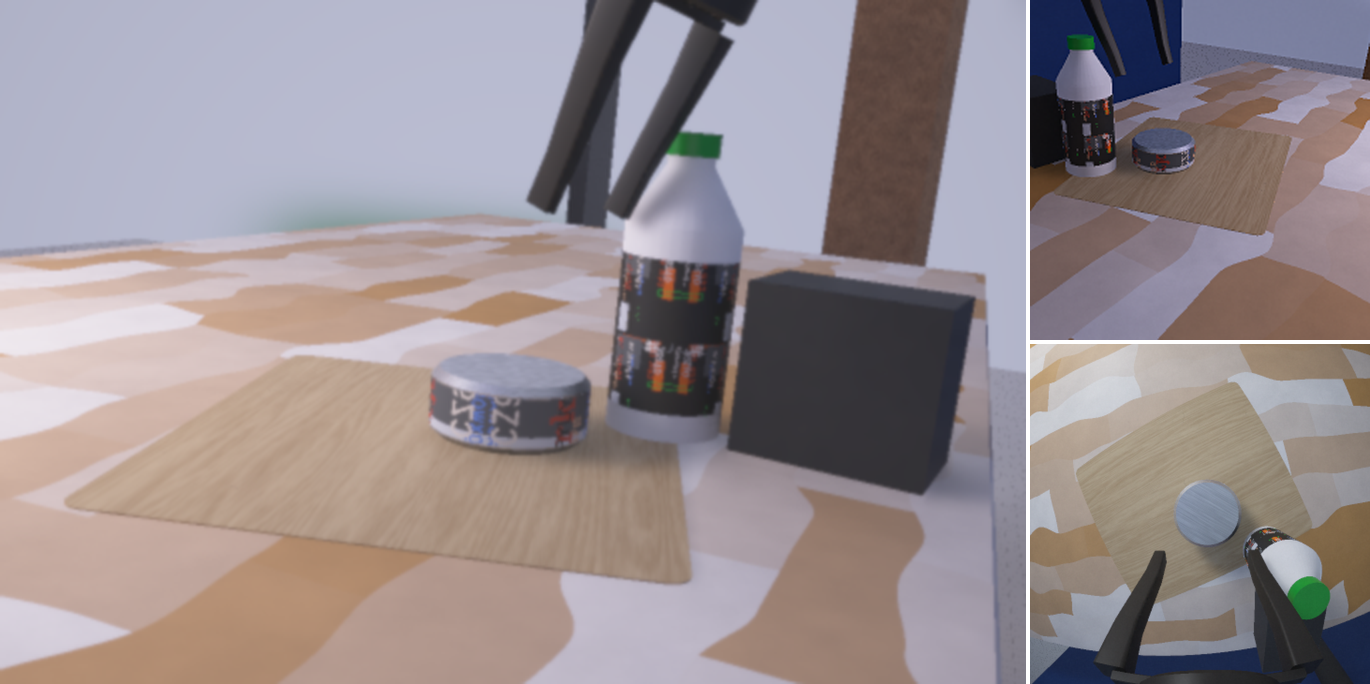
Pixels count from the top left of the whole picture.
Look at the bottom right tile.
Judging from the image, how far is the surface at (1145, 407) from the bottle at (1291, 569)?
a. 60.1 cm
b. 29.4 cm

b

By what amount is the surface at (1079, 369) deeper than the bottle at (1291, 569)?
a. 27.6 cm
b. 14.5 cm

b

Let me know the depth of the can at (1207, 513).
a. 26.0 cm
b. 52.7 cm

a

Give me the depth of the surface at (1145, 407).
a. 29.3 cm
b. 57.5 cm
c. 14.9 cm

a

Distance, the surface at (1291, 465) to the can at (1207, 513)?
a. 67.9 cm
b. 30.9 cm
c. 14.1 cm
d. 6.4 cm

c

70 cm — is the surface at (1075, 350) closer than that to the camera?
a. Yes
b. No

a

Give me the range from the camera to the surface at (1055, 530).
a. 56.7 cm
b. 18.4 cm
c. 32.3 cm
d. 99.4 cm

c

